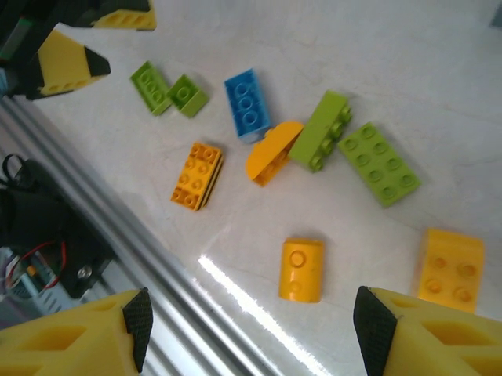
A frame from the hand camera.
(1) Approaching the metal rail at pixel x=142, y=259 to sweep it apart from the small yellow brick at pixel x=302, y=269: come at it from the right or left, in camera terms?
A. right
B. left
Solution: A. right
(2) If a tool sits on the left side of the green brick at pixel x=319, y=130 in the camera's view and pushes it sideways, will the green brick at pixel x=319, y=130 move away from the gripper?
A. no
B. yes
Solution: B. yes
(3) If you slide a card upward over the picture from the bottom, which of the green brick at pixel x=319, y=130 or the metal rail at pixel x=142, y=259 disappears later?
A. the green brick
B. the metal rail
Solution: A. the green brick
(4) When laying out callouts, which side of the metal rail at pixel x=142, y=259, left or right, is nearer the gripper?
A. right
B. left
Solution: A. right
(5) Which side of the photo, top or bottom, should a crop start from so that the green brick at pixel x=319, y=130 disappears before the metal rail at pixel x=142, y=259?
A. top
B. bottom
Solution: A. top
